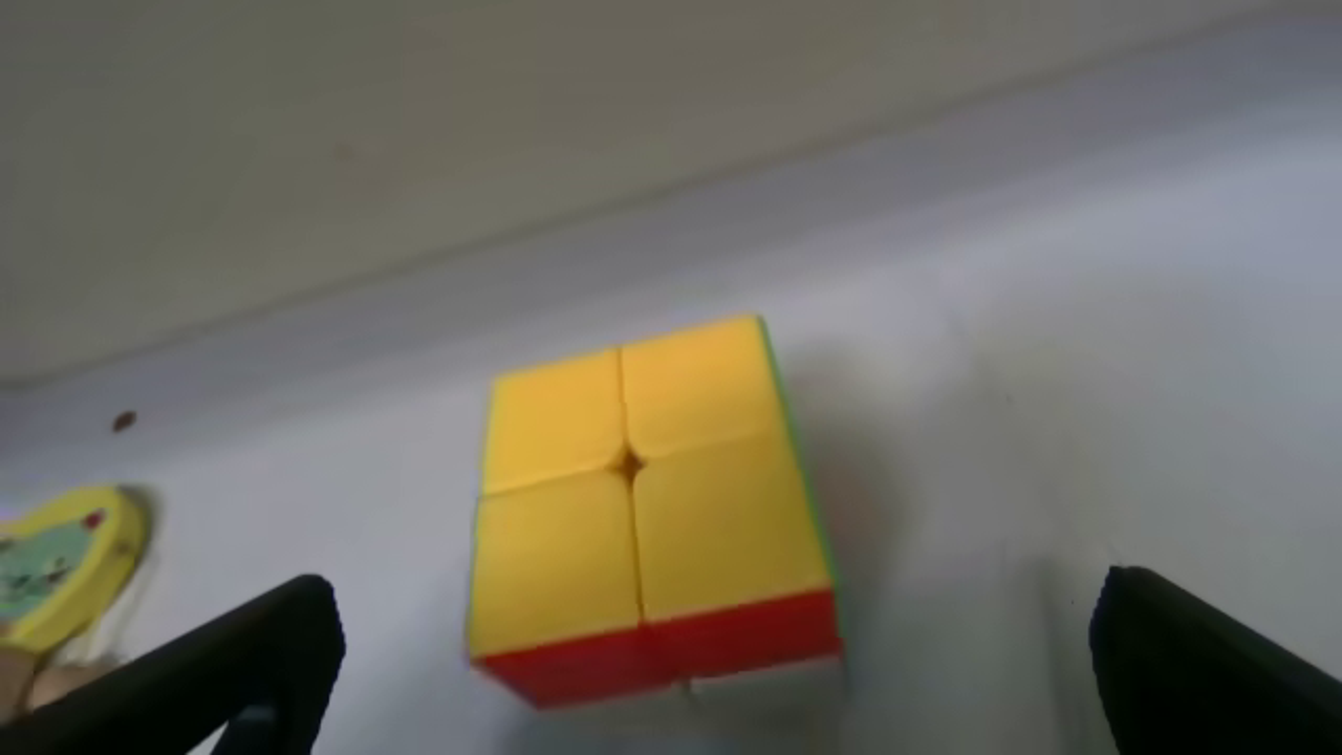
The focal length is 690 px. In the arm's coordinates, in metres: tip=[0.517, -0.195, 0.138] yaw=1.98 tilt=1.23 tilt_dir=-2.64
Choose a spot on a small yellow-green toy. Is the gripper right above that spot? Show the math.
Small yellow-green toy: pixel (63, 565)
Going straight down, the gripper lands at: (670, 596)
Offset right in the image: about -0.174 m
Offset up in the image: about 0.037 m
Image right, in the arm's axes = (cos(yaw), sin(yaw)) = (cos(1.98), sin(1.98)) = (-0.398, 0.917)
Image up, in the arm's axes = (-sin(yaw), cos(yaw)) = (-0.917, -0.398)
Move = offset right * image right + offset up * image up = -0.174 * (-0.398, 0.917) + 0.037 * (-0.917, -0.398) = (0.035, -0.174) m
Target = tip + move = (0.517, -0.195) + (0.035, -0.174) = (0.552, -0.369) m
Distance to move = sqrt(0.035^2 + (-0.174)^2) = 0.177 m
Lined up (within 0.02 m)? 0.177 >= 0.02, so no
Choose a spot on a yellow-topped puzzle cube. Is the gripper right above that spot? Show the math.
Yellow-topped puzzle cube: pixel (646, 510)
Going straight down, the gripper lands at: (670, 596)
Offset right in the image: about -0.004 m
Offset up in the image: about 0.015 m
Image right, in the arm's axes = (cos(yaw), sin(yaw)) = (cos(1.98), sin(1.98)) = (-0.398, 0.917)
Image up, in the arm's axes = (-sin(yaw), cos(yaw)) = (-0.917, -0.398)
Move = offset right * image right + offset up * image up = -0.004 * (-0.398, 0.917) + 0.015 * (-0.917, -0.398) = (-0.012, -0.010) m
Target = tip + move = (0.517, -0.195) + (-0.012, -0.010) = (0.505, -0.205) m
Distance to move = sqrt((-0.012)^2 + (-0.010)^2) = 0.016 m
Lined up (within 0.02 m)? 0.016 < 0.02, so yes
